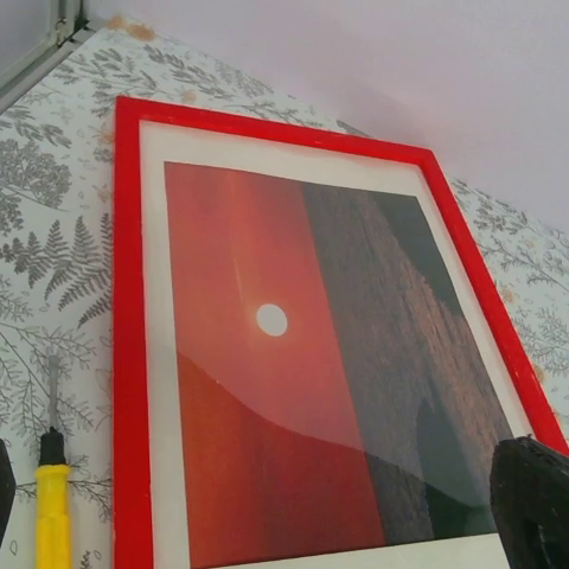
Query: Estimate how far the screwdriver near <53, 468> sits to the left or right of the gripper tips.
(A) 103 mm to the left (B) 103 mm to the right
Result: A
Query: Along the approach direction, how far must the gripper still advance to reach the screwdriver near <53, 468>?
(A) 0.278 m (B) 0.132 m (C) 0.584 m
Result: B
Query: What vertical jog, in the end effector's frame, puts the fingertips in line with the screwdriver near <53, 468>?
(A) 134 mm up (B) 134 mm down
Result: B
